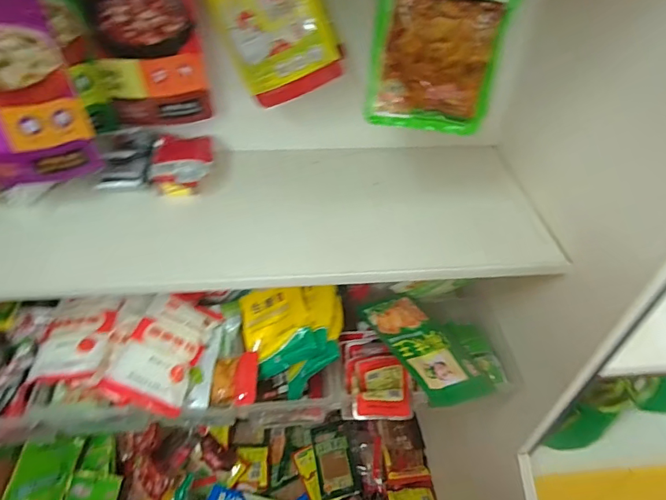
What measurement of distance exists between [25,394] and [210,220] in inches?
15.03

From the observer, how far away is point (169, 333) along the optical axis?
0.692 metres

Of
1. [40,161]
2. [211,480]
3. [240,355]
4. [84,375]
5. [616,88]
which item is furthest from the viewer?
[211,480]

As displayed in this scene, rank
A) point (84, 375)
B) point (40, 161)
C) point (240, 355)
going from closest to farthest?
1. point (40, 161)
2. point (84, 375)
3. point (240, 355)

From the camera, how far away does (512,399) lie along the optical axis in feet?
2.448

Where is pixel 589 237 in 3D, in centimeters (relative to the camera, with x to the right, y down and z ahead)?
(33.2, -1.6, 57.5)

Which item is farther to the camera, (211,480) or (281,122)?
(211,480)

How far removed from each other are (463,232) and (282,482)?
0.934 meters

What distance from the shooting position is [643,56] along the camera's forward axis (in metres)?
0.488

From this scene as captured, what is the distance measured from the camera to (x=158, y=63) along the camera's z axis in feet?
1.960

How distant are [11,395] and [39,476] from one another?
23.30 inches

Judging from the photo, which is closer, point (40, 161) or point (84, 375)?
point (40, 161)

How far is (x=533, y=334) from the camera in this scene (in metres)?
0.693

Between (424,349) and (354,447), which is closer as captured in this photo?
(424,349)

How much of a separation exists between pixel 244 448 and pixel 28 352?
73.9 centimetres

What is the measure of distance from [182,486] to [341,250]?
34.65 inches

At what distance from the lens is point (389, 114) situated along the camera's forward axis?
507mm

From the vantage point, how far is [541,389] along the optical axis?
68.9 cm

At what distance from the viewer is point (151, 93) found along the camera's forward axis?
0.616m

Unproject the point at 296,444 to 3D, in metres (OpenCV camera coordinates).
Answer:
(-0.105, 0.565, 1.297)

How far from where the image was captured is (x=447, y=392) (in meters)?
0.660

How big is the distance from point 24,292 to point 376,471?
3.363 ft

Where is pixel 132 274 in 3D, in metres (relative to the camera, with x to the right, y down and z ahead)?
(-0.265, 0.032, 0.587)
